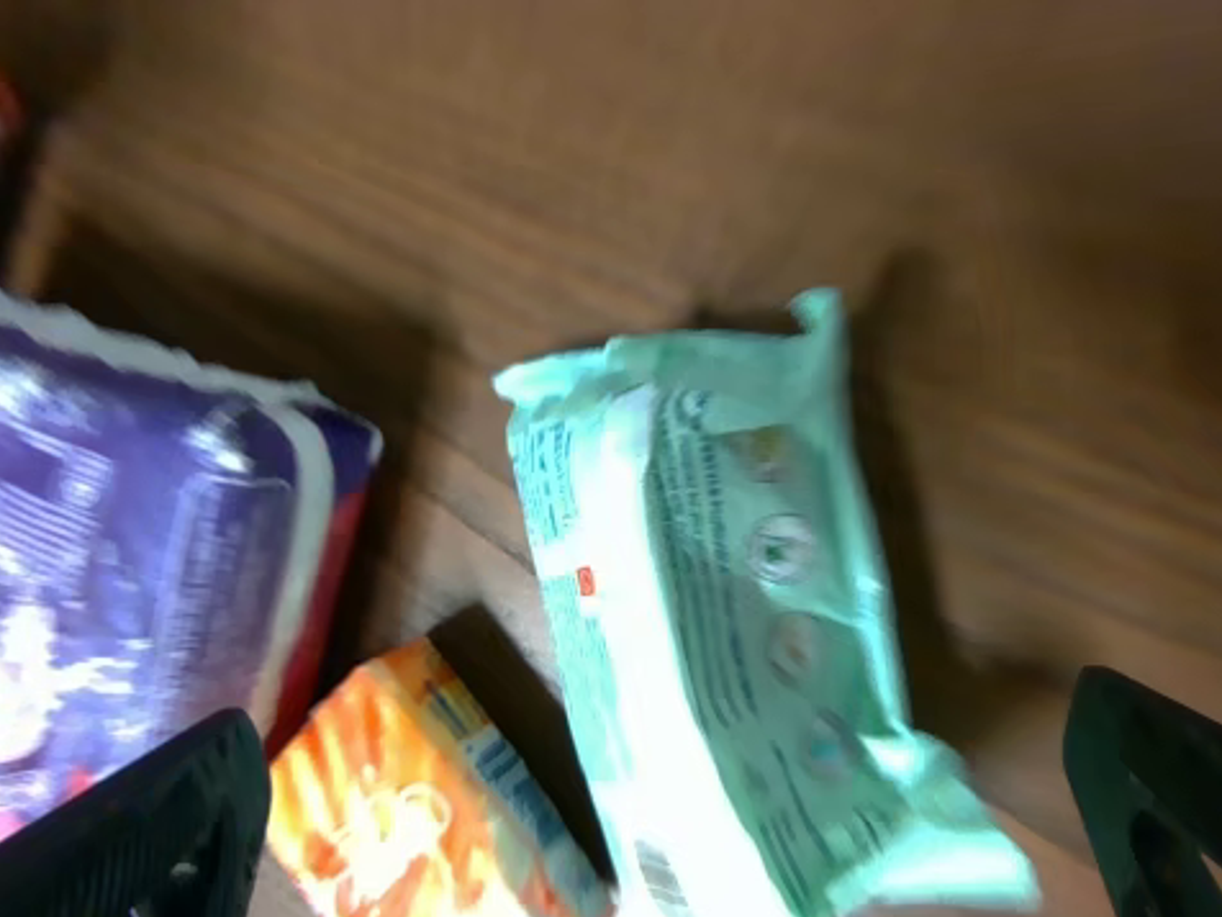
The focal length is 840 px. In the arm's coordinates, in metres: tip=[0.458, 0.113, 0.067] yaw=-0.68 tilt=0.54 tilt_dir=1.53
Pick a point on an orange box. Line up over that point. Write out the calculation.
Orange box: pixel (417, 836)
Where the gripper would land: (727, 674)
Gap right in the image ≈ -0.066 m
Gap up in the image ≈ -0.041 m
Image right, in the arm's axes = (cos(yaw), sin(yaw)) = (cos(-0.68), sin(-0.68)) = (0.778, -0.629)
Image up, in the arm's axes = (-sin(yaw), cos(yaw)) = (0.629, 0.778)
Move = gap right × image right + gap up × image up = -0.066 × (0.778, -0.629) + (-0.041) × (0.629, 0.778) = (-0.077, 0.010) m
Target = tip + move = (0.458, 0.113) + (-0.077, 0.010) = (0.381, 0.123) m
Distance to move = √((-0.077)² + 0.010²) = 0.078 m
Lined up before the move (within 0.02 m)? 0.078 ≥ 0.02, so no
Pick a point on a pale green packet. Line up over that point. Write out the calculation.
Pale green packet: pixel (791, 812)
Where the gripper would land: (727, 674)
Gap right in the image ≈ 0.010 m
Gap up in the image ≈ -0.023 m
Image right, in the arm's axes = (cos(yaw), sin(yaw)) = (cos(-0.68), sin(-0.68)) = (0.778, -0.629)
Image up, in the arm's axes = (-sin(yaw), cos(yaw)) = (0.629, 0.778)
Move = gap right × image right + gap up × image up = 0.010 × (0.778, -0.629) + (-0.023) × (0.629, 0.778) = (-0.007, -0.024) m
Target = tip + move = (0.458, 0.113) + (-0.007, -0.024) = (0.451, 0.089) m
Distance to move = √((-0.007)² + (-0.024)²) = 0.025 m
Lined up before the move (within 0.02 m)? 0.025 ≥ 0.02, so no
